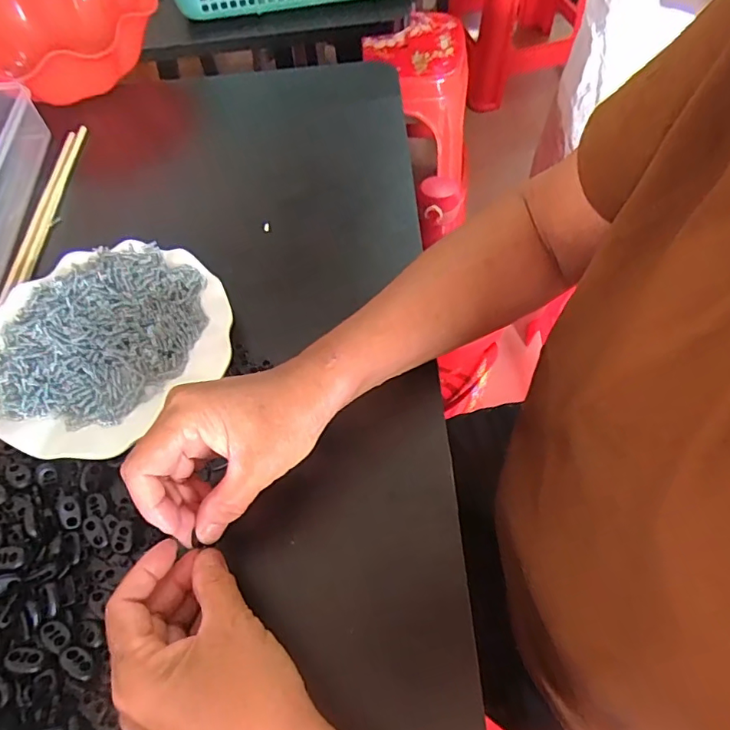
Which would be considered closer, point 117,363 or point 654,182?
point 654,182

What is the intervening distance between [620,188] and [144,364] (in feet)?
1.074

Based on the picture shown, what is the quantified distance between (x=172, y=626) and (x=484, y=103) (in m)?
1.813

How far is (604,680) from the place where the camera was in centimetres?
26.2

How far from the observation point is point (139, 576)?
259 millimetres

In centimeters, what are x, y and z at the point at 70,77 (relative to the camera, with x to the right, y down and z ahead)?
(-29.6, -28.5, 55.0)

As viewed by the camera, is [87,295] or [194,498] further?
[87,295]

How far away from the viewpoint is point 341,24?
65.3cm

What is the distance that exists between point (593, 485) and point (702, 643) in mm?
94

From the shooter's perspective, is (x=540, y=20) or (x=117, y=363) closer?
(x=117, y=363)

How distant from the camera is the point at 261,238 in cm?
46.8

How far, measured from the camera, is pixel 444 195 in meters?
0.757

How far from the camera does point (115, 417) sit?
367 mm

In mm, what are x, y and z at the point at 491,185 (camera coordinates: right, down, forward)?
(450, -632, 1960)

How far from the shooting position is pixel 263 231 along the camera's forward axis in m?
0.472

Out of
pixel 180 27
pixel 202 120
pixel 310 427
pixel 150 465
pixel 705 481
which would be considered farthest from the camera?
pixel 180 27

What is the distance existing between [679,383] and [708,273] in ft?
0.154

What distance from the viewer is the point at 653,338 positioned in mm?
252

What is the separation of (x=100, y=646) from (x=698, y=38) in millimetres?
444

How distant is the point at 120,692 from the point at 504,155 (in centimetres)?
197.4

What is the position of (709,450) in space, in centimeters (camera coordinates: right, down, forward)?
(13.8, 3.5, 21.1)

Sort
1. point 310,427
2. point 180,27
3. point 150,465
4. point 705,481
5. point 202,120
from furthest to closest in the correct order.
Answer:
point 180,27 > point 202,120 > point 310,427 > point 150,465 > point 705,481

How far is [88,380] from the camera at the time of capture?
1.260 ft
